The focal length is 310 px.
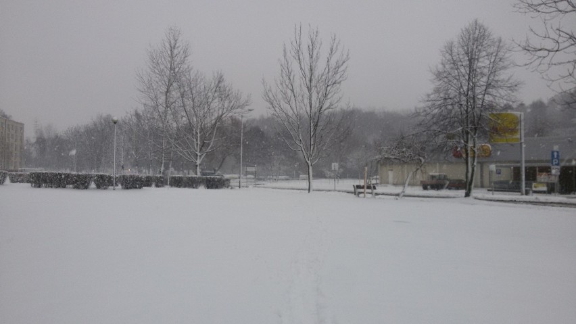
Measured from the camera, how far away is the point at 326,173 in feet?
223

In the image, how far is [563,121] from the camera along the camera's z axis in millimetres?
58500

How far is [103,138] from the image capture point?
171 ft

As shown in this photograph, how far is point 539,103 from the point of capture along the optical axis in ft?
256

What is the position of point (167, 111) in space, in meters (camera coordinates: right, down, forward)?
(-12.62, -5.30, 32.38)

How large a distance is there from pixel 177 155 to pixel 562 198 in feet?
140

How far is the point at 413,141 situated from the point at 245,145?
44128 millimetres

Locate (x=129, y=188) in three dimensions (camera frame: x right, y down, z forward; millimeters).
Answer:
(-11439, 1902, 22344)

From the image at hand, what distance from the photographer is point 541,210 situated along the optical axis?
1672cm

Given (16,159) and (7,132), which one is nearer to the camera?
(7,132)

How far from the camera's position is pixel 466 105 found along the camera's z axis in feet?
77.4

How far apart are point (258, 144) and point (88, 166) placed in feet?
110

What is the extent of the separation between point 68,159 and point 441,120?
68950 millimetres

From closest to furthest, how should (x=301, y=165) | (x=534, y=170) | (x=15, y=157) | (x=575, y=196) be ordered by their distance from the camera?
(x=575, y=196) → (x=534, y=170) → (x=15, y=157) → (x=301, y=165)

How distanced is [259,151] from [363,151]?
2363cm

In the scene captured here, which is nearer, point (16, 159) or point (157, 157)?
point (157, 157)

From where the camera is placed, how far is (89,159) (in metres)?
56.1

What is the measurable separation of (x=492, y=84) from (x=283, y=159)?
50.9 metres

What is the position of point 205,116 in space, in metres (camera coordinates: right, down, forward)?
(-8.83, -4.90, 33.03)

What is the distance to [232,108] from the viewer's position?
34219 mm

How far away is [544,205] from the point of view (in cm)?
1953

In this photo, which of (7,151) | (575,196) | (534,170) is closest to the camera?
(575,196)

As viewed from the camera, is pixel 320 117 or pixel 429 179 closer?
pixel 320 117
